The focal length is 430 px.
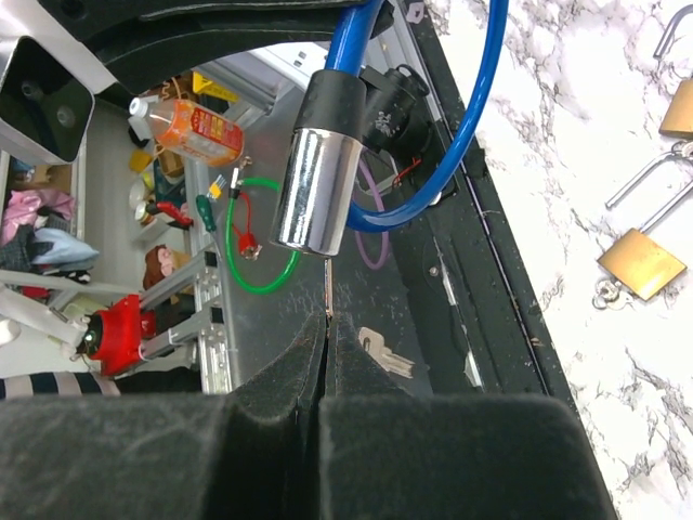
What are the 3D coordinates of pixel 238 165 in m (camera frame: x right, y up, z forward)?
(-0.217, 0.190, 0.832)

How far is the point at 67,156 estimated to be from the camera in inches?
7.61

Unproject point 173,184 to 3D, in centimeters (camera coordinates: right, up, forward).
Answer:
(-92.0, 40.6, 221.9)

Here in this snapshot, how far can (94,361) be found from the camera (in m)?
0.963

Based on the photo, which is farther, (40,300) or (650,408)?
(40,300)

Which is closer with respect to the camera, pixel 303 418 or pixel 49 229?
pixel 303 418

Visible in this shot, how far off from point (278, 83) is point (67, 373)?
0.780m

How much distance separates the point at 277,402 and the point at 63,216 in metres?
2.211

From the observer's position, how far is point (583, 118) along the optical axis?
0.460 m

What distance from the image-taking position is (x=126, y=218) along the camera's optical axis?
2492mm

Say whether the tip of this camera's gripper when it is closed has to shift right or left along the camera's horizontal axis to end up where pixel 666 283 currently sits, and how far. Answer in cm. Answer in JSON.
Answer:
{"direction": "right", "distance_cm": 29.2}

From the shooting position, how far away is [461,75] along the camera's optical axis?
1.852 feet

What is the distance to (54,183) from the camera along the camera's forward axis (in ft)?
6.218

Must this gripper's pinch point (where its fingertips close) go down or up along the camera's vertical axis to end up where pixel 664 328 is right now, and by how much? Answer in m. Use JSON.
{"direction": "down", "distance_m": 0.041}

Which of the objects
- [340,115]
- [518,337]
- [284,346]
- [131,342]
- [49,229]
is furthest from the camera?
[49,229]

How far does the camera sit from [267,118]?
813 mm

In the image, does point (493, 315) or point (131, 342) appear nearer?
point (493, 315)

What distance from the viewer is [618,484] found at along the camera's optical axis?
0.388 meters

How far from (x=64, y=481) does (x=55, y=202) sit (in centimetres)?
223.4

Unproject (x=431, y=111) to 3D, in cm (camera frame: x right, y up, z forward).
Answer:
(11.3, 20.9, 58.6)

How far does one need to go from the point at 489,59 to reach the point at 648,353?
31.6 centimetres

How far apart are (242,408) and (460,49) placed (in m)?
0.634

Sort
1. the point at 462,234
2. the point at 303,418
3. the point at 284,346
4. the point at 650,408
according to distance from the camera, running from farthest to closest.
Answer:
1. the point at 284,346
2. the point at 462,234
3. the point at 650,408
4. the point at 303,418

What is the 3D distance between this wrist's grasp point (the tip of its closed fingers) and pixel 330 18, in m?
0.107

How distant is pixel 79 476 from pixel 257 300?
0.732m

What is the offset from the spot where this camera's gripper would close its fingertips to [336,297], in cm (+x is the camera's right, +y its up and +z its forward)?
(-1.4, -3.2, 48.5)

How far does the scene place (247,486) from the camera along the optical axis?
0.133 ft
